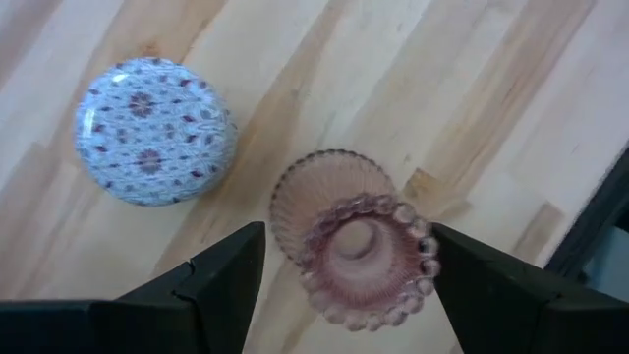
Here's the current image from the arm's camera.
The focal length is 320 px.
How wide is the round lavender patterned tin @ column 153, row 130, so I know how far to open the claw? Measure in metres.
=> Side to side, the width of the round lavender patterned tin @ column 153, row 130 is about 0.063 m.
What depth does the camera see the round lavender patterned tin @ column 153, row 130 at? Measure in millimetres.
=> From the lens, the round lavender patterned tin @ column 153, row 130 is about 127 mm away.
